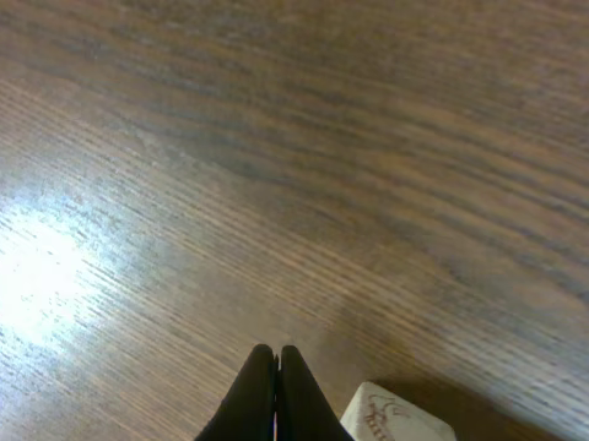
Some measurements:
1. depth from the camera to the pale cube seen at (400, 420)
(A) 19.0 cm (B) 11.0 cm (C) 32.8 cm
(B) 11.0 cm
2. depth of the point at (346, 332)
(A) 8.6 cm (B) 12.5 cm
(B) 12.5 cm
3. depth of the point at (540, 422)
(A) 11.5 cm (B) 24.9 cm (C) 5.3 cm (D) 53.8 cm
(A) 11.5 cm
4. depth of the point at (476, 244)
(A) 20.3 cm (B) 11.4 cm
(B) 11.4 cm
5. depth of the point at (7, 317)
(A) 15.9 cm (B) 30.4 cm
(A) 15.9 cm
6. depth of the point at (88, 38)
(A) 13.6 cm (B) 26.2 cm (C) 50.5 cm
(A) 13.6 cm
